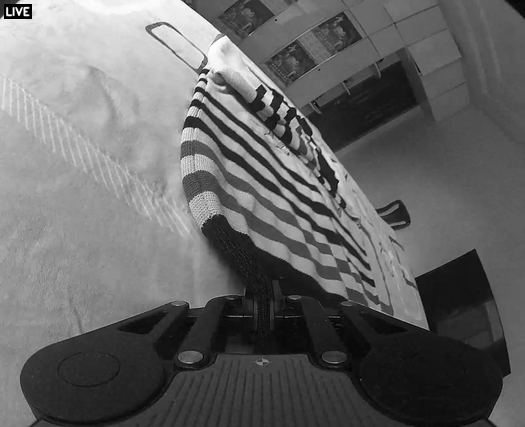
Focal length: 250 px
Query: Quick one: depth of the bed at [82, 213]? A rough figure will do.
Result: 0.1 meters
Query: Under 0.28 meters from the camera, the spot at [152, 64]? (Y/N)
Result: Y
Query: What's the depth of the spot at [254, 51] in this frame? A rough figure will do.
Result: 2.1 meters
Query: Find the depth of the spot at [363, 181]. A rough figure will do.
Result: 3.2 meters
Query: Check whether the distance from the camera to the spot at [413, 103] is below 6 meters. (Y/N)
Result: Y
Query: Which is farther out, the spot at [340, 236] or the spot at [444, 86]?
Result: The spot at [444, 86]
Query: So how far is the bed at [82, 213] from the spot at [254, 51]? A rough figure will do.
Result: 2.8 meters
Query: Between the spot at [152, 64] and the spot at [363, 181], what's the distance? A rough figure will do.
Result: 3.4 meters
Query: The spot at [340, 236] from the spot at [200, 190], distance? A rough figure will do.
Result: 0.3 meters
